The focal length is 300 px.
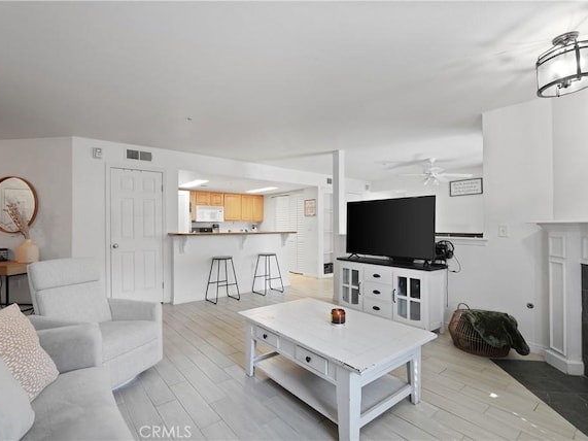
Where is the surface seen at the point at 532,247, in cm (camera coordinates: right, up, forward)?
(227, -26, 293)

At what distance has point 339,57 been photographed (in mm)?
2135

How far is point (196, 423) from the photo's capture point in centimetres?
179

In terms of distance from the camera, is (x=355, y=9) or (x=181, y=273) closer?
(x=355, y=9)

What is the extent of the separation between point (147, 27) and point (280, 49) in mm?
831

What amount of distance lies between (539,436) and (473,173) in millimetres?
5833

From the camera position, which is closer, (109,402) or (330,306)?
(109,402)

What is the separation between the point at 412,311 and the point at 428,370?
955 mm

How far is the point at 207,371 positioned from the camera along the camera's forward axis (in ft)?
7.96

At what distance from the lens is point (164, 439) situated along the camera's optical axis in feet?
5.45

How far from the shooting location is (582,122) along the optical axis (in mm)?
2595

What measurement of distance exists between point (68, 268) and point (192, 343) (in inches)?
52.3

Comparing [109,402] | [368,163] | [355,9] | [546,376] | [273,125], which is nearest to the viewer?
[109,402]

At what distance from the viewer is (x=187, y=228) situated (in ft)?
22.6

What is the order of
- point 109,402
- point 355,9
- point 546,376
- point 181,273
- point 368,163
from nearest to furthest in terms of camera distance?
point 109,402
point 355,9
point 546,376
point 181,273
point 368,163

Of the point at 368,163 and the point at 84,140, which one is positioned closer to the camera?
the point at 84,140

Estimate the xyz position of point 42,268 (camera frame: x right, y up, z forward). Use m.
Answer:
(-1.93, -0.37, 2.22)

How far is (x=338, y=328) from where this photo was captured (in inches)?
84.6

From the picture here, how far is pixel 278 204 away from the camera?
8029mm

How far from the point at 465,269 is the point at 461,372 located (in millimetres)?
1253

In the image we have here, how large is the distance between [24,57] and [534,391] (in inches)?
171

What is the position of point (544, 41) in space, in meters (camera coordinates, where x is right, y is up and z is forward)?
(1.62, 1.16, 2.00)

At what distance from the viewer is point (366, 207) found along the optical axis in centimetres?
413
